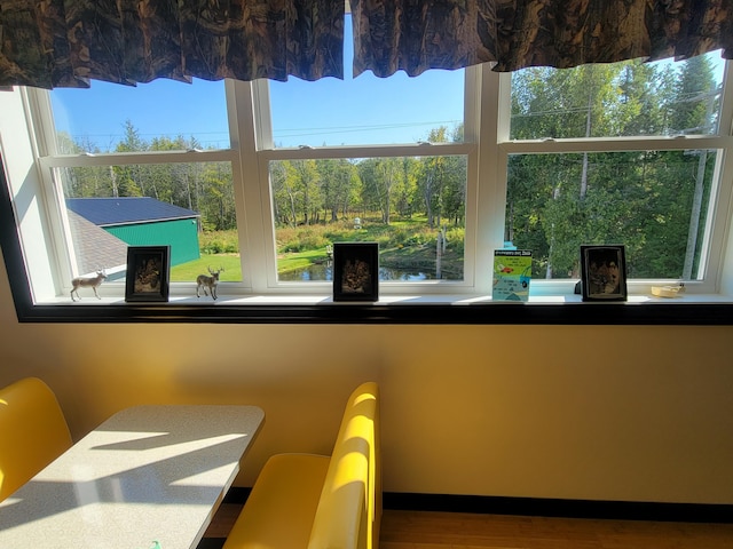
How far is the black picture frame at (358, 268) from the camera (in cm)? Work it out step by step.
Edges: (355, 242), (355, 301)
Physical size ≈ 23.5 cm
Size in the image = 301 − 242 = 59 px
Focal length ≈ 360 px
Distance = focal length × physical size ÷ size in the image = 360 × 23.5 ÷ 59 = 143.4 cm
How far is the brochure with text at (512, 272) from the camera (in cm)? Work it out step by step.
Edges: (512, 249), (512, 301)
Physical size ≈ 19.4 cm
Size in the image = 301 − 249 = 52 px
Distance = focal length × physical size ÷ size in the image = 360 × 19.4 ÷ 52 = 134.3 cm
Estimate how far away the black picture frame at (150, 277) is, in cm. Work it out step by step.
Edges: (147, 245), (147, 302)
Physical size ≈ 23.2 cm
Size in the image = 302 − 245 = 57 px
Distance = focal length × physical size ÷ size in the image = 360 × 23.2 ÷ 57 = 146.5 cm
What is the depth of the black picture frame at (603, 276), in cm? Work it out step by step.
Edges: (603, 244), (603, 301)
Physical size ≈ 21.3 cm
Size in the image = 301 − 244 = 57 px
Distance = focal length × physical size ÷ size in the image = 360 × 21.3 ÷ 57 = 134.5 cm
